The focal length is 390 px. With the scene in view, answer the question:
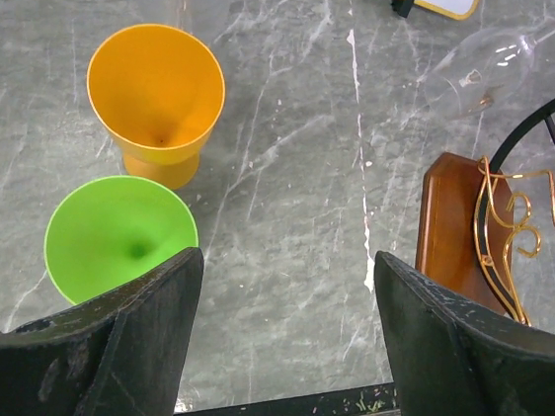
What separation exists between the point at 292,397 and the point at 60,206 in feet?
1.001

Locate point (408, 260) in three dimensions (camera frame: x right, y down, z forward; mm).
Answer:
(157, 63, 459)

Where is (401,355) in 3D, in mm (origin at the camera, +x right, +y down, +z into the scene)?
(32, 39, 100)

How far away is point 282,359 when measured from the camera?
403mm

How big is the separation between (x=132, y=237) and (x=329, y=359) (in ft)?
0.798

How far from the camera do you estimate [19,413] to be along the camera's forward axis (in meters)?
0.055

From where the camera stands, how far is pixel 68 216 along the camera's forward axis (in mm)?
230

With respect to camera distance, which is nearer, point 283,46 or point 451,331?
point 451,331

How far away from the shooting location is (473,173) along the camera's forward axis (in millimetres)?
487

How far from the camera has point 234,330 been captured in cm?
39.4

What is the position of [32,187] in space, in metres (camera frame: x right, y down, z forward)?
(-0.229, -0.019, 0.365)

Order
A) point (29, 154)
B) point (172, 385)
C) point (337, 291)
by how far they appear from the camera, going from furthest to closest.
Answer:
1. point (337, 291)
2. point (29, 154)
3. point (172, 385)

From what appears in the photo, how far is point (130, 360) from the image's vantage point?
84 millimetres

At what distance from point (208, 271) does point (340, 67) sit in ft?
0.947

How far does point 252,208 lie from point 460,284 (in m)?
0.267

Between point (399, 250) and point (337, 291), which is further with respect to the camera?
point (399, 250)

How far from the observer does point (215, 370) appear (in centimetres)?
38.4

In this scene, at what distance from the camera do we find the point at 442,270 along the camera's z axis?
45.3 centimetres

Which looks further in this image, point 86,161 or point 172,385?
point 86,161

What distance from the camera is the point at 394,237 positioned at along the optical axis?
1.503 feet

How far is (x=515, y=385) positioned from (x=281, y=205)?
1.242 ft

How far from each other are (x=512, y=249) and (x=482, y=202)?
96 mm

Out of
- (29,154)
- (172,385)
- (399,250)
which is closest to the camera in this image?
(172,385)
